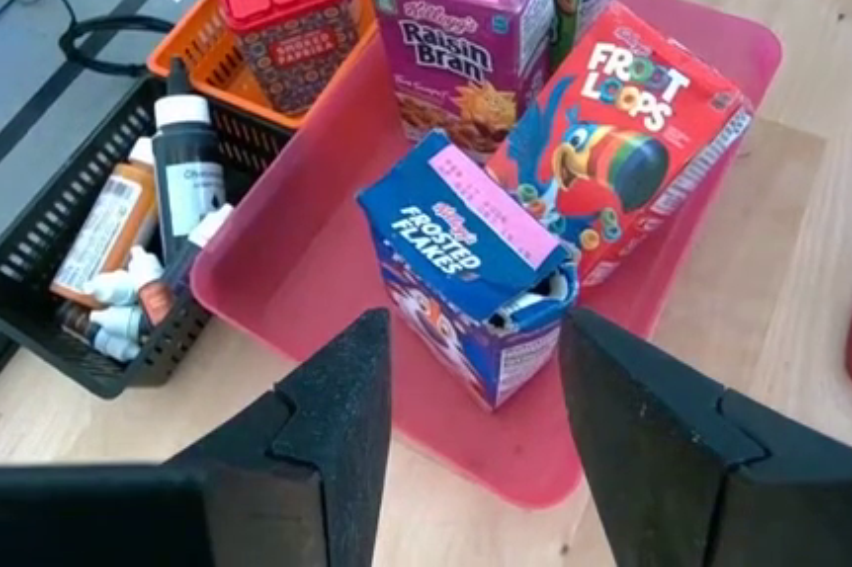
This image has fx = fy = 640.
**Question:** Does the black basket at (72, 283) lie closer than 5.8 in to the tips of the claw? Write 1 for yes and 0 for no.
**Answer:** 0

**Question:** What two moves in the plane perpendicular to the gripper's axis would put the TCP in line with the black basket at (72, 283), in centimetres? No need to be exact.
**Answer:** left 18, down 9

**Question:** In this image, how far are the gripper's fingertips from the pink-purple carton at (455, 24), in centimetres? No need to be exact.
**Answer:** 20

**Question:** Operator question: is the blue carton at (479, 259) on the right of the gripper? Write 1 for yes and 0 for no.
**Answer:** 1

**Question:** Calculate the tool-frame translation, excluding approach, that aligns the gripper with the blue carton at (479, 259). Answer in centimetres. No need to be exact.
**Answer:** right 1, down 3

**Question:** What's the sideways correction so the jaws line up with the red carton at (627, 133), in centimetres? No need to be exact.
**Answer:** right 8

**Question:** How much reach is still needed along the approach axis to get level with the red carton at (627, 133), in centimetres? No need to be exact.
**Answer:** 17

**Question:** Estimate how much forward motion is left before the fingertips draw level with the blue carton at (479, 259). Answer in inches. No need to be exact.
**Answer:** 4

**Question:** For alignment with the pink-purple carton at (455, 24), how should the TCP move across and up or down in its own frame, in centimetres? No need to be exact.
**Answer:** right 1, up 4

